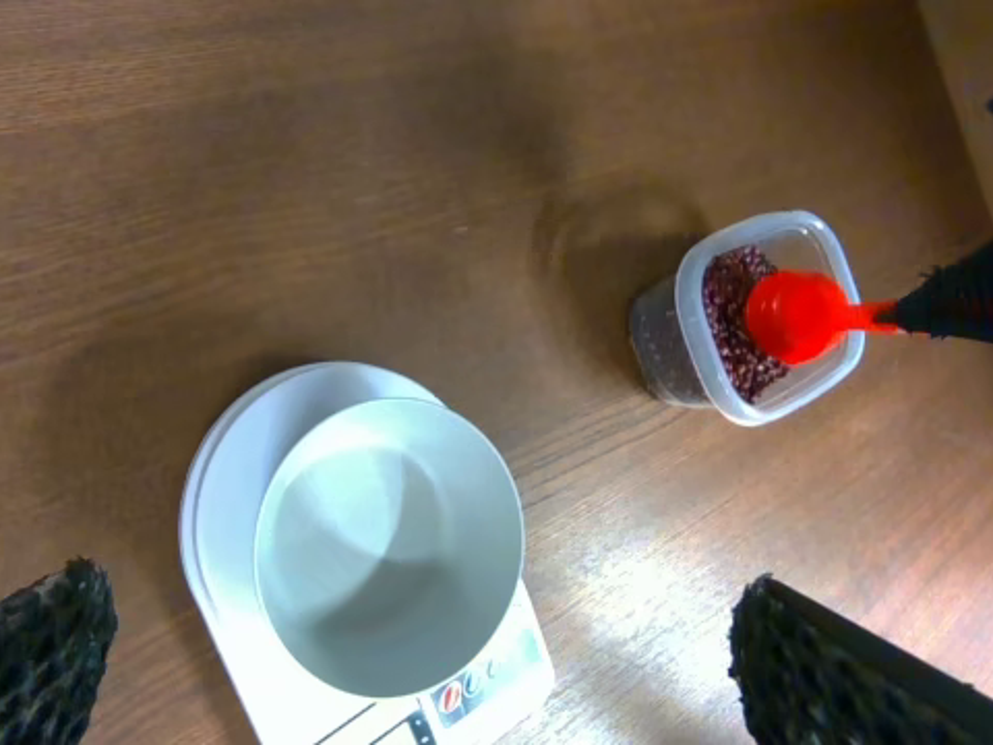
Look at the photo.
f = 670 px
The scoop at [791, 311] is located three hundred ninety-nine millimetres from the end effector's fingertips.
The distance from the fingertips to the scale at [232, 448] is two hundred seventeen millimetres.
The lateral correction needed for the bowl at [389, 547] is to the left.
